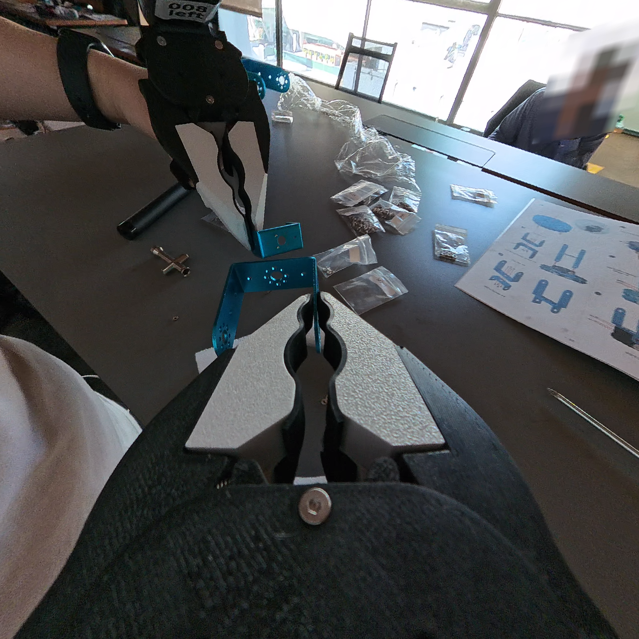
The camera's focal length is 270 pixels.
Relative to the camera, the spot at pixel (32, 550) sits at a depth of 153 millimetres.
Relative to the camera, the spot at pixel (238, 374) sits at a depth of 84 millimetres.
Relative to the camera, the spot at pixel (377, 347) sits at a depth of 95 millimetres.
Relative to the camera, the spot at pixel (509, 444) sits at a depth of 183 millimetres.
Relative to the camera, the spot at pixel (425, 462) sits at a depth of 61 millimetres.
